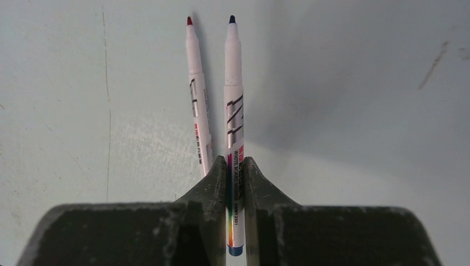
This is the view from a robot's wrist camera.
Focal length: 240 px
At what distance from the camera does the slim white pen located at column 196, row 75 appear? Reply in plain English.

That's 15.3 cm.

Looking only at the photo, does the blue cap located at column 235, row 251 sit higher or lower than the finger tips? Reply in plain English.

The blue cap located at column 235, row 251 is lower in the photo.

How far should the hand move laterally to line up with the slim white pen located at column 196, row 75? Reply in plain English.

My estimate is 2.5 cm to the left.

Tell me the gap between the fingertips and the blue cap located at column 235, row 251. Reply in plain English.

About 5.1 cm from the blue cap located at column 235, row 251.

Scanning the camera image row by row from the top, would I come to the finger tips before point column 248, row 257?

Yes.

